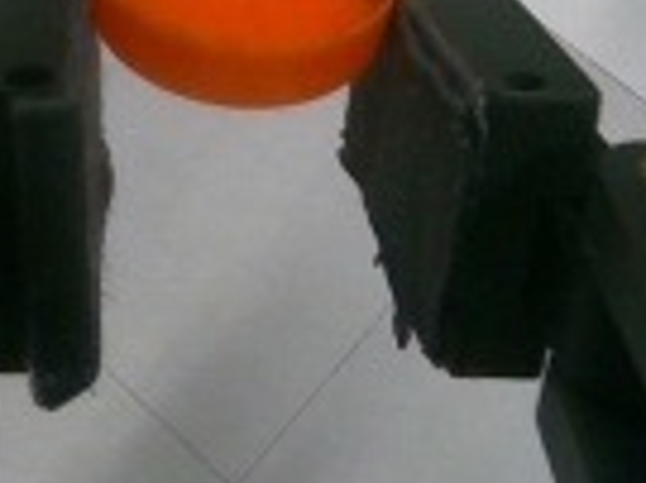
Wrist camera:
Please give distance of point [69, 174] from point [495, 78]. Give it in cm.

3.2

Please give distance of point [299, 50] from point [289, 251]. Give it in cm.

8.5

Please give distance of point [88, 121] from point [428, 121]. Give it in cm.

2.8

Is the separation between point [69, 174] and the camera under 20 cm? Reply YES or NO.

YES

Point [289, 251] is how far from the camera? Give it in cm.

16.3

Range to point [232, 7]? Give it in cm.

8.1

